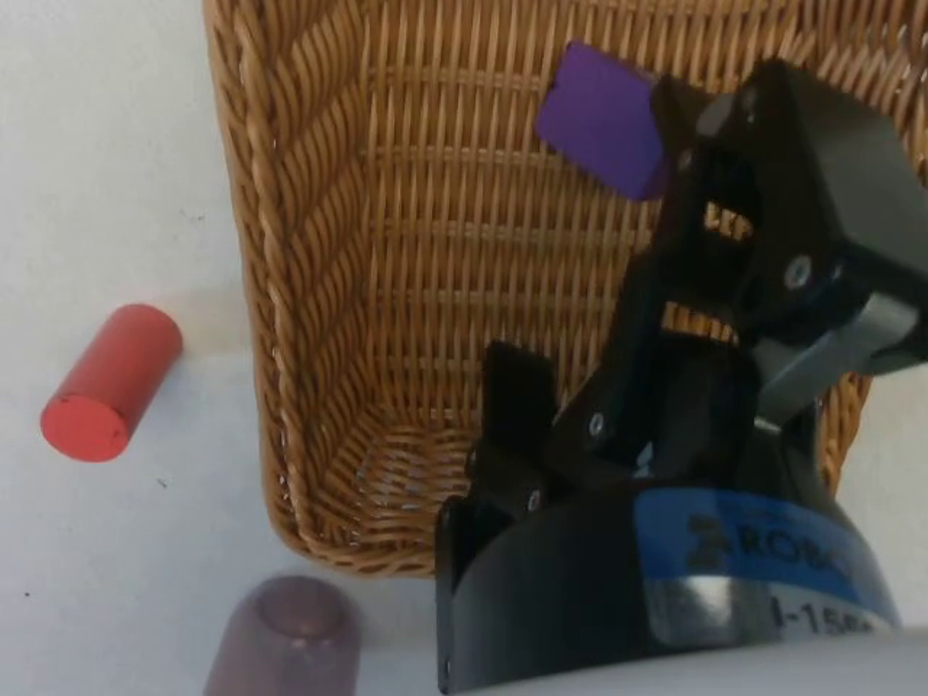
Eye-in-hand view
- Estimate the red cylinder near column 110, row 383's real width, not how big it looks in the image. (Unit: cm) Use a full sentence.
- The red cylinder near column 110, row 383 is roughly 2.8 cm across.
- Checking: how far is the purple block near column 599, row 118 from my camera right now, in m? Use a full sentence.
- Along the camera's viewing axis, the purple block near column 599, row 118 is 0.254 m out.
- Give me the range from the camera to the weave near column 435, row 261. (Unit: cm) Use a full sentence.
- The distance between the lens and the weave near column 435, row 261 is 30.7 cm.
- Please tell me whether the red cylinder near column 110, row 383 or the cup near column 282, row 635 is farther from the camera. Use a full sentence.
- For the red cylinder near column 110, row 383 versus the cup near column 282, row 635, the deeper object is the cup.
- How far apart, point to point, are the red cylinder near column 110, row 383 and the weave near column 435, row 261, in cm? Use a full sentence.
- The distance separating the red cylinder near column 110, row 383 and the weave near column 435, row 261 is roughly 11.8 cm.
